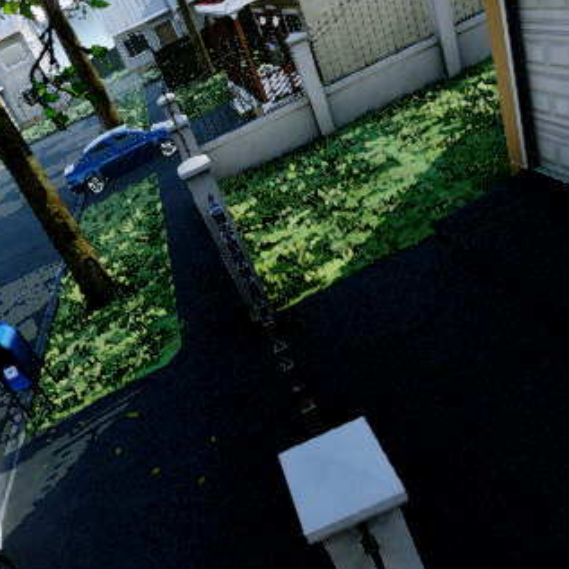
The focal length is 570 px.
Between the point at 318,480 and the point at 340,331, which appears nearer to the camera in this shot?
the point at 318,480

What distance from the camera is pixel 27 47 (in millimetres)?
45311

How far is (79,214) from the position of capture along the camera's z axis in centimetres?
1838

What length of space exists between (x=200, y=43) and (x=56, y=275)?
20.0 meters

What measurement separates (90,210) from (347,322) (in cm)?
1279

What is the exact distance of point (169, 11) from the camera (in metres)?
46.9

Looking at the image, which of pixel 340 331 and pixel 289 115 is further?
pixel 289 115

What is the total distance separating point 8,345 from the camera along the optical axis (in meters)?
8.25

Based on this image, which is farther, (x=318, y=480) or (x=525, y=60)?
(x=525, y=60)

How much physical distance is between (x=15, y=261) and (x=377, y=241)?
12169mm

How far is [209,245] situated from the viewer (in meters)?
11.9

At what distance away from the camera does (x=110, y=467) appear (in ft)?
22.9

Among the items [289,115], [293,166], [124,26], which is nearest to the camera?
[293,166]

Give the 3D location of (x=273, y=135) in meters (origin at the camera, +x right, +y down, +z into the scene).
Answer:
(-0.31, -3.57, 14.50)

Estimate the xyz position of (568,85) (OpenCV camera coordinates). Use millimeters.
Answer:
(3269, -2265, 7057)

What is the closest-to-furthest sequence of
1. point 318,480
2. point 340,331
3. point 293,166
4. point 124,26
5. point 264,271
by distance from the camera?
point 318,480 → point 340,331 → point 264,271 → point 293,166 → point 124,26

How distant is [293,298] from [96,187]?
13.2 meters

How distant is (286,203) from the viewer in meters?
11.7

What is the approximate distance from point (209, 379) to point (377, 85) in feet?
32.0

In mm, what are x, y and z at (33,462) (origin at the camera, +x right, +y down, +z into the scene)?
(-3583, 2546, 7810)

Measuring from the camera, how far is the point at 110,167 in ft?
63.8

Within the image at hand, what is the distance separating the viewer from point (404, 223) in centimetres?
930

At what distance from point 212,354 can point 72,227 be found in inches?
171
